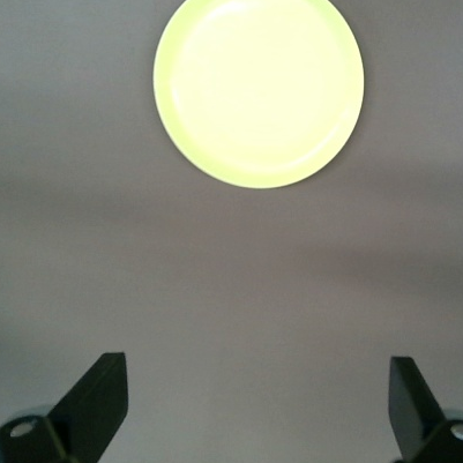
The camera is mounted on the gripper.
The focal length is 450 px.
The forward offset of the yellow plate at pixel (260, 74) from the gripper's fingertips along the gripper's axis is 0.257 metres.
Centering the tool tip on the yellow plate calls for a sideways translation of 0.016 metres to the left.
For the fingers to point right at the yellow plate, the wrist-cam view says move up.
